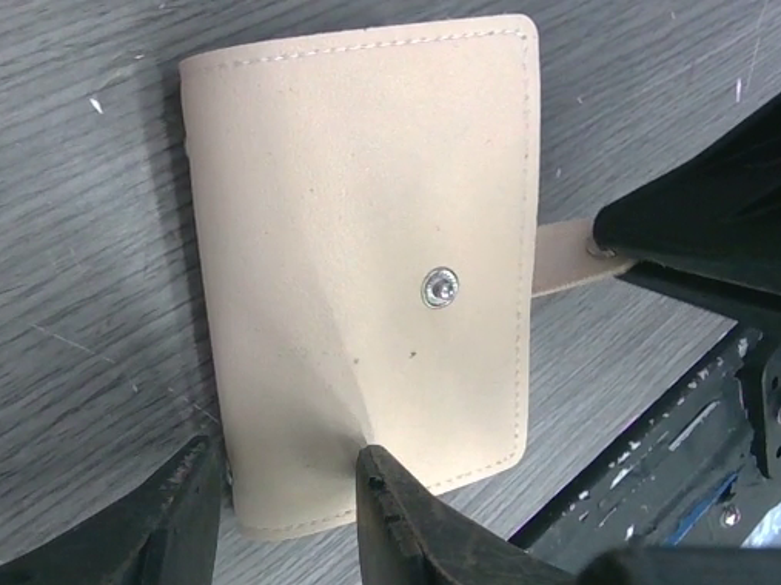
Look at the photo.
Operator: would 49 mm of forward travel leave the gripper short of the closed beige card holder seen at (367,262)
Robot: No.
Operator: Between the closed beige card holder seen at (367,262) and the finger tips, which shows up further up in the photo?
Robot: The closed beige card holder seen at (367,262).
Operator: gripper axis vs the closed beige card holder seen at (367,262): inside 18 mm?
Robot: No.
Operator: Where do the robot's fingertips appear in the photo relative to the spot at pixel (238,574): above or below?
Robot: Above.
